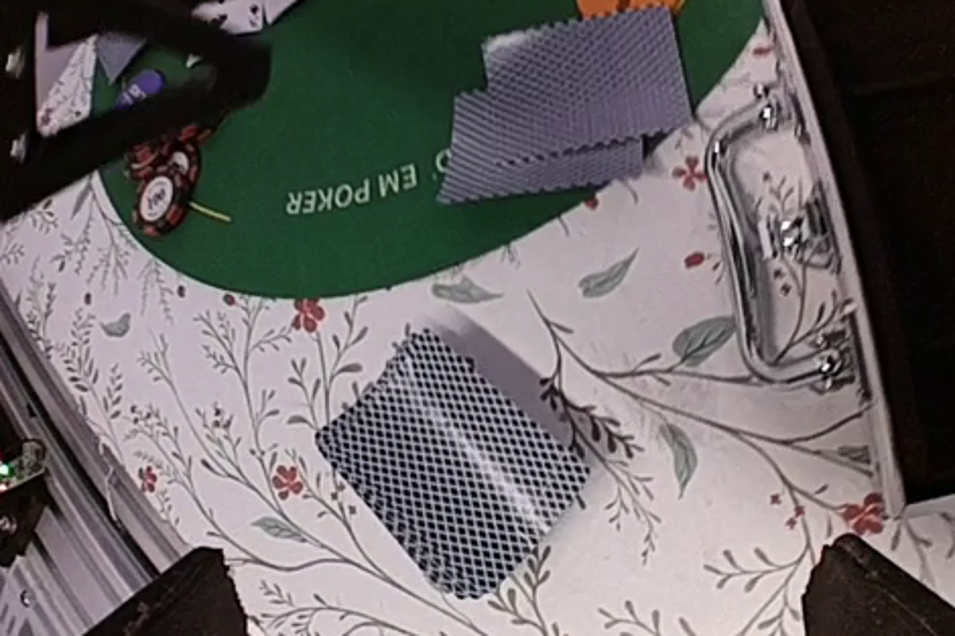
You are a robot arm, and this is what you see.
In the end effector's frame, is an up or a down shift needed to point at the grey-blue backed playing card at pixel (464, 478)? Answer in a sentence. In the end effector's frame, the vertical direction toward the grey-blue backed playing card at pixel (464, 478) is down.
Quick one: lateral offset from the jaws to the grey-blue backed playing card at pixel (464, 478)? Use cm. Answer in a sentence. To be in line with the grey-blue backed playing card at pixel (464, 478), the fingertips should slide 1.8 cm left.
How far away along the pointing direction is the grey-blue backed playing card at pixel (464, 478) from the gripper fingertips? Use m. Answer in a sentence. The fingertips would come level with the grey-blue backed playing card at pixel (464, 478) after a forward move of 0.110 m.
